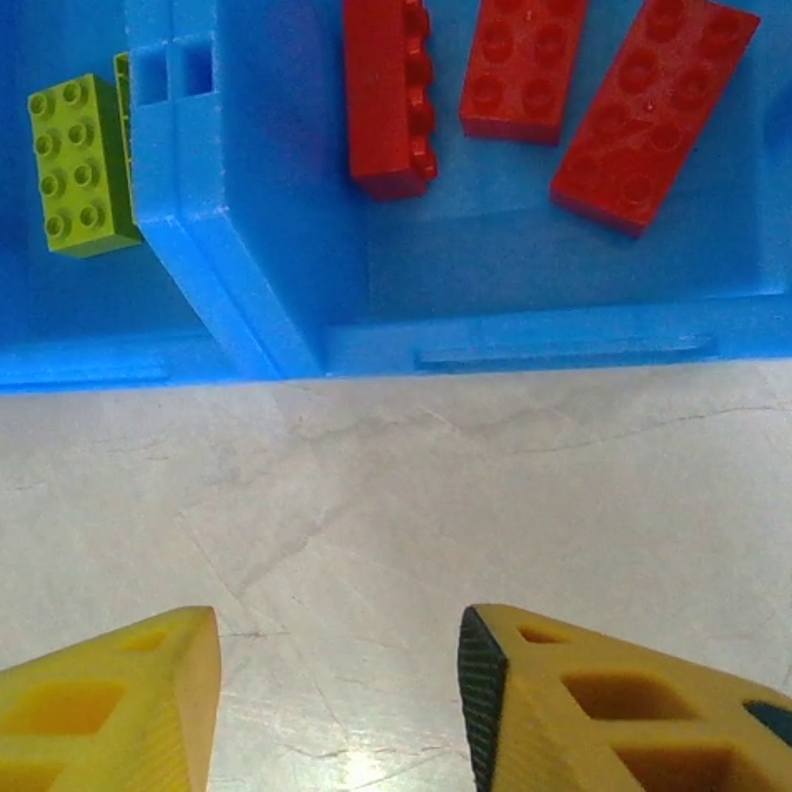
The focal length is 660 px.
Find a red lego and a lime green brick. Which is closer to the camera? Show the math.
Red lego: pixel (688, 42), depth ≈ 18.7 cm
Lime green brick: pixel (77, 130), depth ≈ 25.1 cm
Depths: 18.7 < 25.1
Closer to the camera: red lego
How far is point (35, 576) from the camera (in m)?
0.29
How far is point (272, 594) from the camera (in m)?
0.26
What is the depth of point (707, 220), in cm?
20.4
